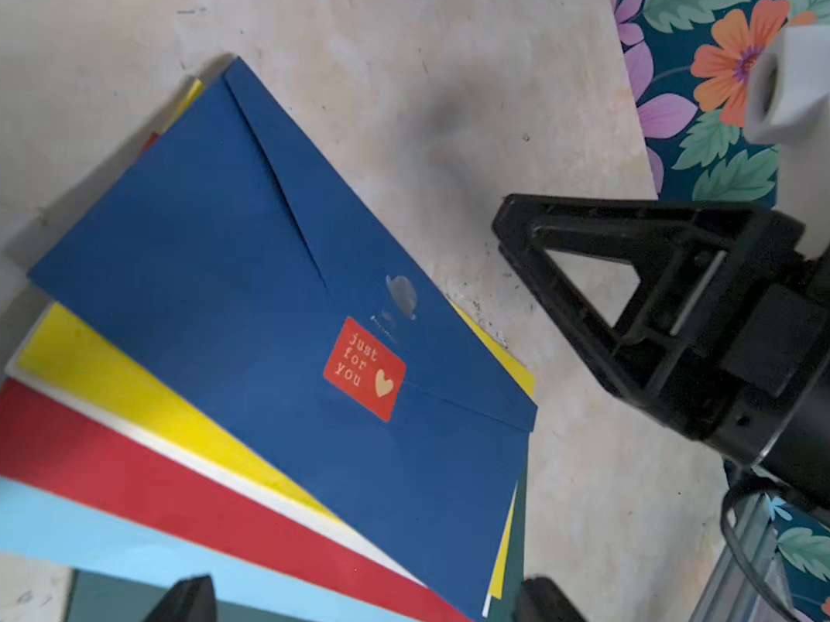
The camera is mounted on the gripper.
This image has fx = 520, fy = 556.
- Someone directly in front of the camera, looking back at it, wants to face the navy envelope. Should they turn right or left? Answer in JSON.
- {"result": "right"}
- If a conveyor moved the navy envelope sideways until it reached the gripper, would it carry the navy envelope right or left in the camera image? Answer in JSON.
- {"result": "right"}
